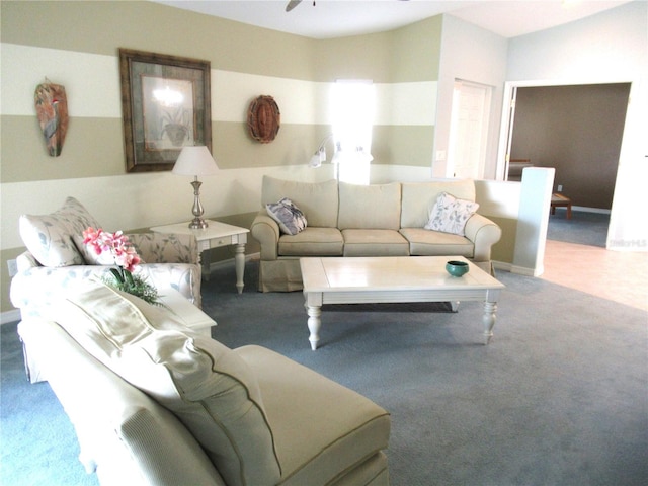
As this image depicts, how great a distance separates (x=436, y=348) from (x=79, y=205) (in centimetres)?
254

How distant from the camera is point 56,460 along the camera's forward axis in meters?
2.00

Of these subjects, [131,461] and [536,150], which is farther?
[536,150]

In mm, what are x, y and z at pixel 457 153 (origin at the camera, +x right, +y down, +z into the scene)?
(1761, -1185, 6094)

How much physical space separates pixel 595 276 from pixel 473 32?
3123 mm

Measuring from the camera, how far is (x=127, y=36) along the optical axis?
3730 mm

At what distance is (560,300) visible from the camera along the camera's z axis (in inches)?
160

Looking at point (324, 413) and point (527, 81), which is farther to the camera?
point (527, 81)

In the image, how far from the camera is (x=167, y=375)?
38.9 inches

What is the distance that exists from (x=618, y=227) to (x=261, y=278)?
15.2 feet

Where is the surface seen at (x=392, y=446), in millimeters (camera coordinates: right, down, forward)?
(316, 938, 2129)

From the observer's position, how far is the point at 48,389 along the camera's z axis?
2.54 meters

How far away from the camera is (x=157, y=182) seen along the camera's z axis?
164 inches

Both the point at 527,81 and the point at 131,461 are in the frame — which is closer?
the point at 131,461

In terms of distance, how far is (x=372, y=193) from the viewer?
471 centimetres

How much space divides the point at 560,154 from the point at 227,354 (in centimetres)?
888

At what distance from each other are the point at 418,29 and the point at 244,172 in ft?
8.36

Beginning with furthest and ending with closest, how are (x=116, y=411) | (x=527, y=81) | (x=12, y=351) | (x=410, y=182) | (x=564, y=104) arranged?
(x=564, y=104) → (x=527, y=81) → (x=410, y=182) → (x=12, y=351) → (x=116, y=411)

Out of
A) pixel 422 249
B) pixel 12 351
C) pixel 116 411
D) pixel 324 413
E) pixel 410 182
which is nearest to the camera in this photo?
pixel 116 411

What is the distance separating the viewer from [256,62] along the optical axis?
480 cm

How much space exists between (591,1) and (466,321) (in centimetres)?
396

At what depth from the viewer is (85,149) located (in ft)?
11.8

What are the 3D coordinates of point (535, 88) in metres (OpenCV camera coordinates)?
(3.92, -2.86, 8.55)
